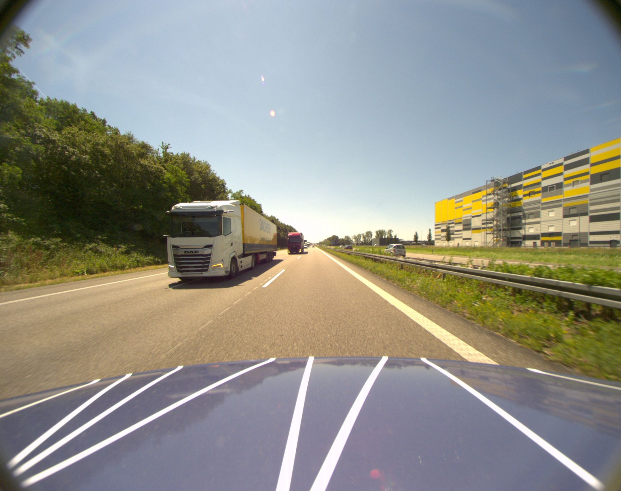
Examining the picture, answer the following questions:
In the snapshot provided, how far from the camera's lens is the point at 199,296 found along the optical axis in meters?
7.51

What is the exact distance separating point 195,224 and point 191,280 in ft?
8.00

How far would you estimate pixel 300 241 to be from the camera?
38.9 metres

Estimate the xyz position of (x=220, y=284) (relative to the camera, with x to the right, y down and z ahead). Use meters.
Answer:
(-4.02, 1.63, 9.60)

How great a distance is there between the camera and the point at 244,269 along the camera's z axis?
40.7ft

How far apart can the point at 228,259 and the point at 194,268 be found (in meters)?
1.42

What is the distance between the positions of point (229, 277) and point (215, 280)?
4.24 ft

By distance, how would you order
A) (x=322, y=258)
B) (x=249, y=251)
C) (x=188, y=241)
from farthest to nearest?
(x=322, y=258) > (x=249, y=251) > (x=188, y=241)

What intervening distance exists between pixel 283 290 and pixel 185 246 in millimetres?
4747

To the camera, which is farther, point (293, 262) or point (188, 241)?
point (293, 262)

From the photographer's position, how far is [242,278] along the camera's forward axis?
1157 cm

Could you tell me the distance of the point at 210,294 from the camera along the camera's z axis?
25.3 ft

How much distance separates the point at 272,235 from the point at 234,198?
1543 inches

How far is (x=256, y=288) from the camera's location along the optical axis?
8738 mm

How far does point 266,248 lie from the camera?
1887cm

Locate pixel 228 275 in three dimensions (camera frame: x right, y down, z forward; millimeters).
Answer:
(-3782, 1249, 9914)

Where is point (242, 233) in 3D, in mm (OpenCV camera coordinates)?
(-3892, -804, 12218)

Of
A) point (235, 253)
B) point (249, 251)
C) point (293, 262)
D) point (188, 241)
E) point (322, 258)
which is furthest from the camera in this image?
point (322, 258)

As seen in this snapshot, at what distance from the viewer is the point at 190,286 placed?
945cm

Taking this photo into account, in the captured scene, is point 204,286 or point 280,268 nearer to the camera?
point 204,286

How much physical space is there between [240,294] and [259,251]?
858 centimetres

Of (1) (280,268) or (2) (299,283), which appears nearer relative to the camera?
(2) (299,283)

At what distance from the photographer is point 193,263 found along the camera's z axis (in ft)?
30.2
